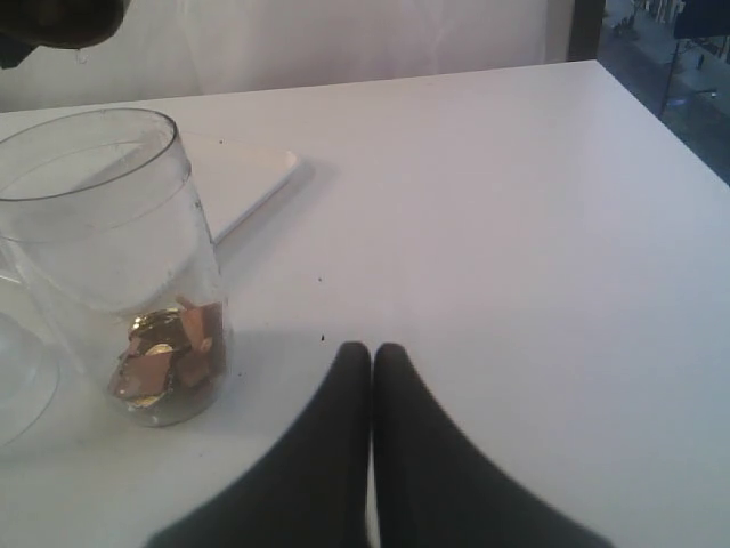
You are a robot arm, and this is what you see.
finger-to-measuring cup @ (108, 228) gap - 14.9 cm
